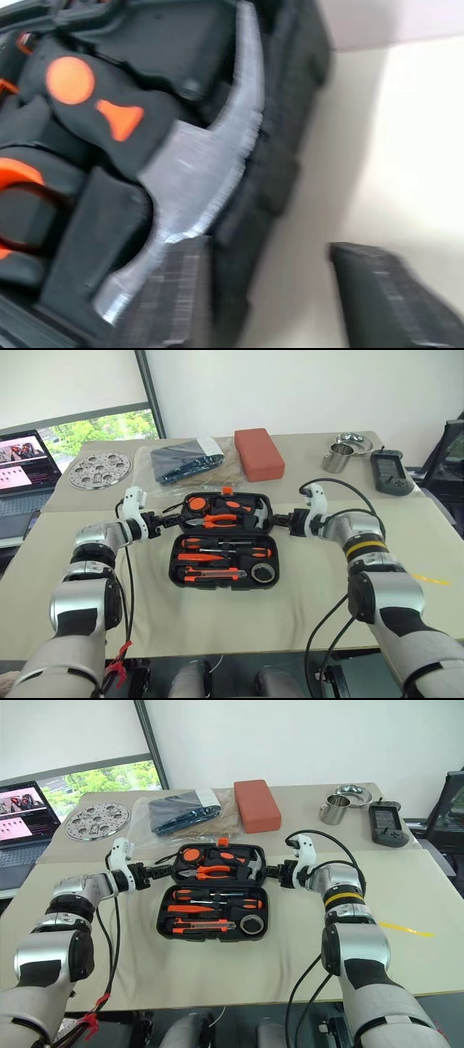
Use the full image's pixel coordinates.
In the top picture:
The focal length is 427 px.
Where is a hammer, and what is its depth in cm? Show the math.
Position in the image: (193, 178)
Edges: (106, 319), (262, 52)
Size in pixels = √((262 - 106)² + (319 - 52)²) = 309 px
Real size ≈ 9.2 cm
Distance from the camera = focal length × real size / size in pixels = 427 × 9.2 / 309 = 12.7 cm
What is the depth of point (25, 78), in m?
0.200
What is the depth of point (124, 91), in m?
0.154
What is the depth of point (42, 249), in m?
0.164
